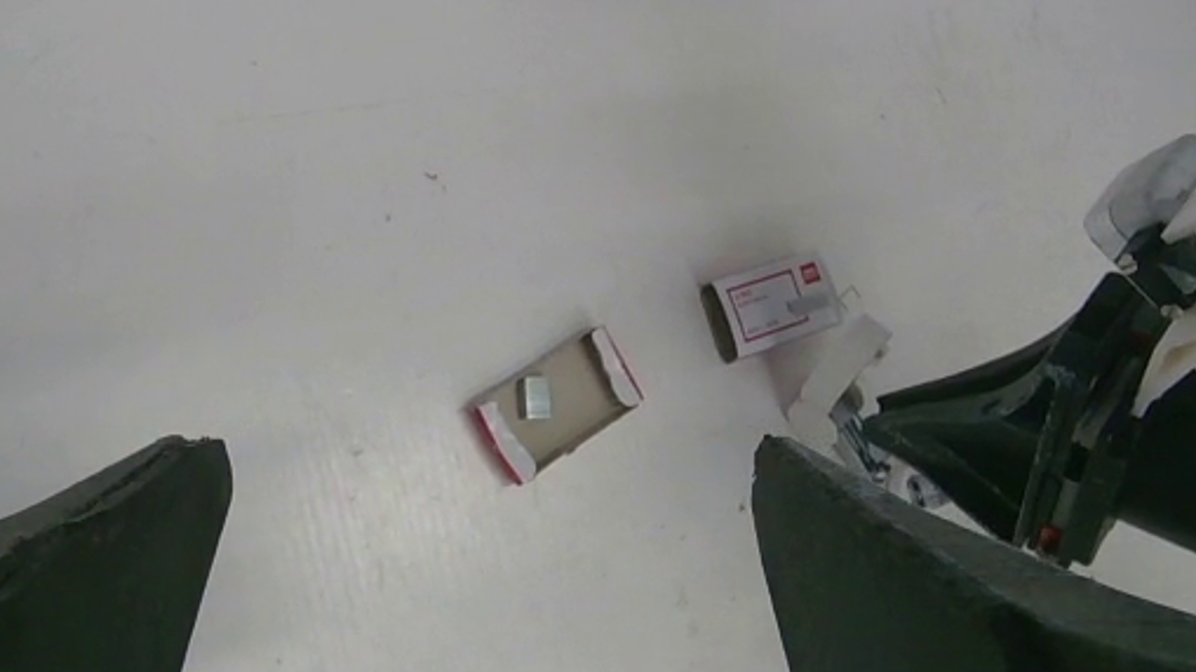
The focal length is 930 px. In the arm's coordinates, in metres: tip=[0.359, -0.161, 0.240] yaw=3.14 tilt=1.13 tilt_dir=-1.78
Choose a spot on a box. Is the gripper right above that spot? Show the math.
Box: at (778, 301)
Where the gripper would land: (258, 501)
Offset right in the picture ~ 0.238 m
Offset up in the picture ~ 0.098 m
Picture right, in the arm's axes = (cos(yaw), sin(yaw)) = (cos(3.14), sin(3.14)) = (-1.000, 0.002)
Picture up, in the arm's axes = (-sin(yaw), cos(yaw)) = (-0.002, -1.000)
Move = offset right * picture right + offset up * picture up = 0.238 * (-1.000, 0.002) + 0.098 * (-0.002, -1.000) = (-0.238, -0.098) m
Target = tip + move = (0.359, -0.161) + (-0.238, -0.098) = (0.121, -0.259) m
Length of the move = sqrt((-0.238)**2 + (-0.098)**2) = 0.257 m
Lined up (within 0.02 m)? 0.257 >= 0.02, so no
